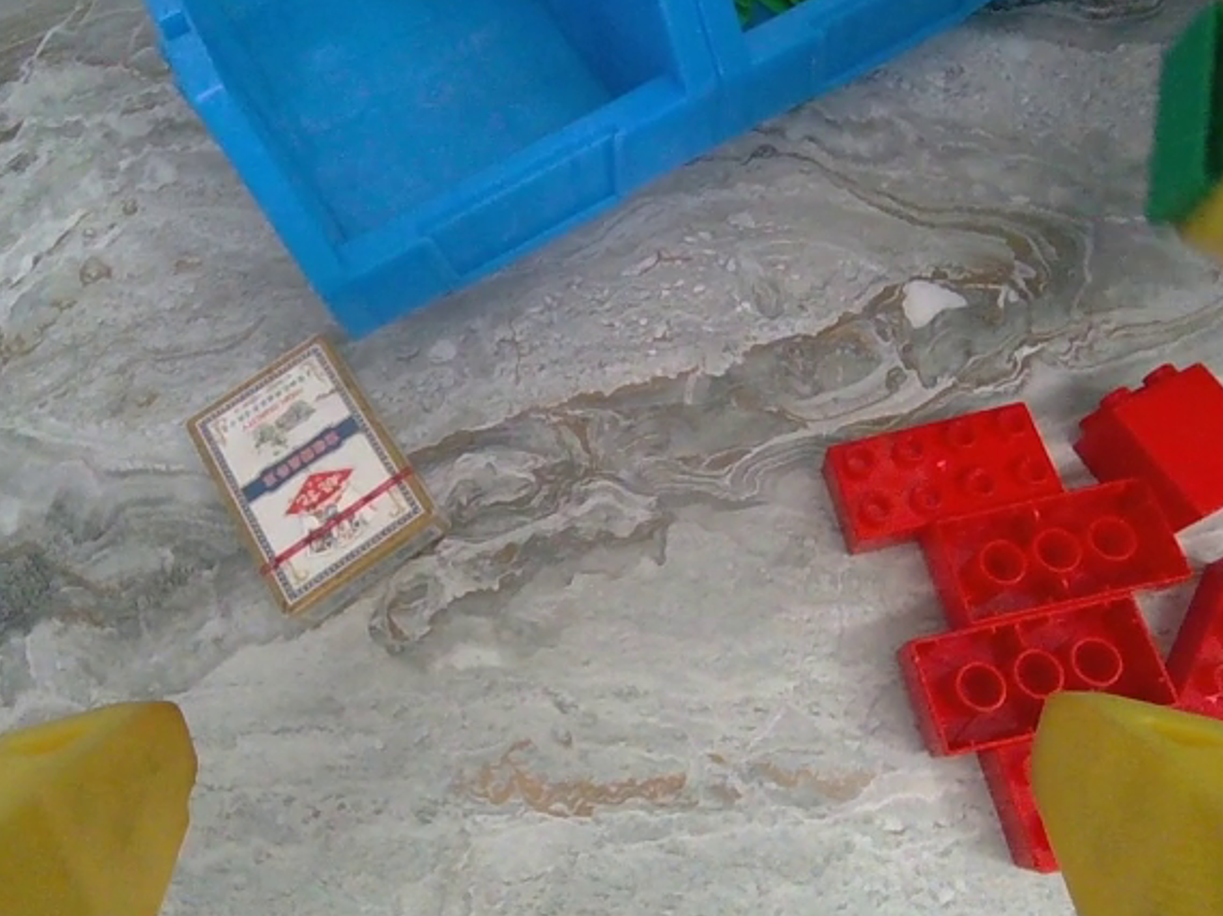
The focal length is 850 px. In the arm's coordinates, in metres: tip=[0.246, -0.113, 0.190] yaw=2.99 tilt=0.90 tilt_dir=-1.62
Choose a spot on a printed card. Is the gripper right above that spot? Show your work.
Printed card: at (310, 471)
Going straight down, the gripper lands at: (685, 801)
Offset right in the picture ≈ -0.123 m
Offset up in the picture ≈ 0.103 m
Picture right, in the arm's axes = (cos(yaw), sin(yaw)) = (cos(2.99), sin(2.99)) = (-0.989, 0.151)
Picture up, in the arm's axes = (-sin(yaw), cos(yaw)) = (-0.151, -0.989)
Move = offset right × picture right + offset up × picture up = -0.123 × (-0.989, 0.151) + 0.103 × (-0.151, -0.989) = (0.106, -0.120) m
Target = tip + move = (0.246, -0.113) + (0.106, -0.120) = (0.352, -0.233) m
Length of the move = √(0.106² + (-0.120)²) = 0.160 m
Lined up (within 0.02 m)? 0.160 ≥ 0.02, so no
